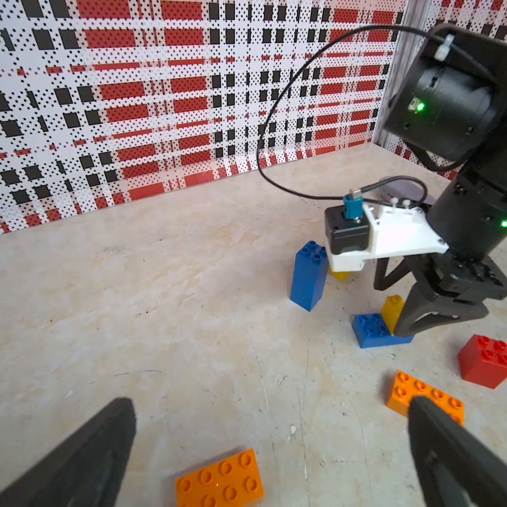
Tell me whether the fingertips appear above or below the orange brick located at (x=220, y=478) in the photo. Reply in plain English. The fingertips appear above the orange brick located at (x=220, y=478) in the photo.
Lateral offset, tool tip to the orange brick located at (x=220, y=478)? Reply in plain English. Laterally, the orange brick located at (x=220, y=478) lies away from the gripper tips by 4 cm left.
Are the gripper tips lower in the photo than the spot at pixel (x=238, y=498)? No.
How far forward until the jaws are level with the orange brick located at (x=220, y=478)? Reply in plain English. The approach depth from the fingertips to the orange brick located at (x=220, y=478) is about 6 cm.
